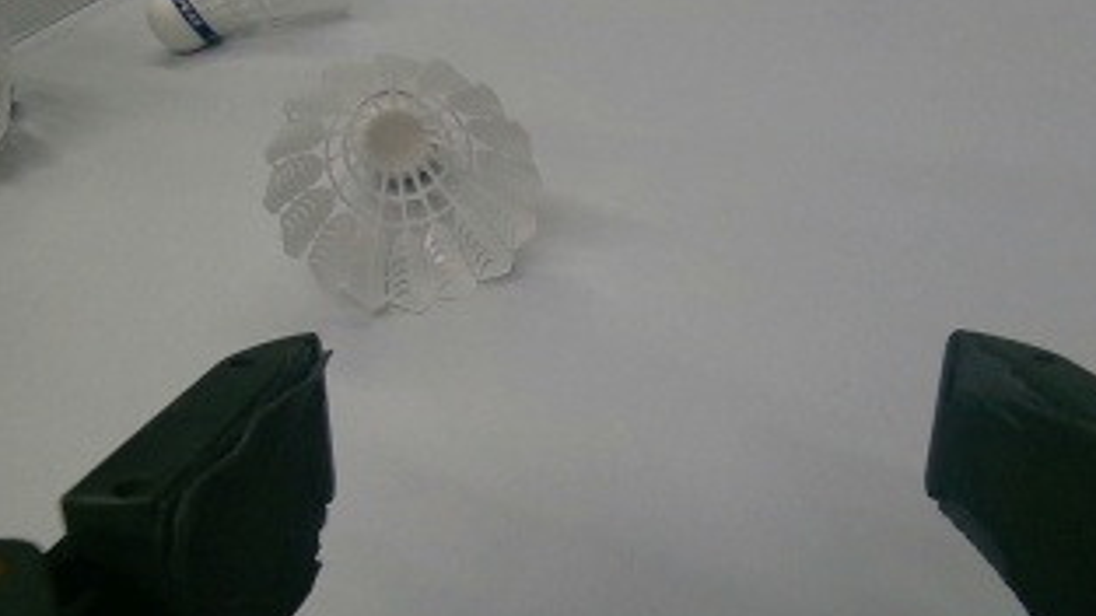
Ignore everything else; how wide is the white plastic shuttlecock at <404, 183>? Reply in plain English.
I'd put it at 6.3 cm.
